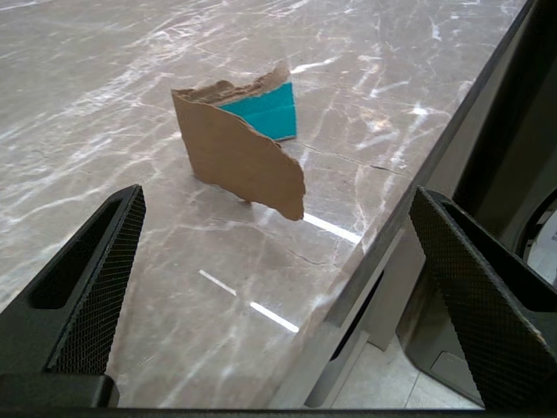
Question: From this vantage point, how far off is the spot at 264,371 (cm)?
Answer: Estimated at 11.3 centimeters.

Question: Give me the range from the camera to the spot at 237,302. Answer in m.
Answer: It's roughly 0.131 meters from the lens.

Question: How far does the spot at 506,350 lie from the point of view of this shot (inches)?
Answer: Roughly 3.1 inches.

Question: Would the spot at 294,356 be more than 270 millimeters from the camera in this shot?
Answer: no

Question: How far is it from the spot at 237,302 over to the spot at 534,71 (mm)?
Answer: Approximately 476 millimeters.

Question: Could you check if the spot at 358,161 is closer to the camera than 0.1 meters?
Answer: no

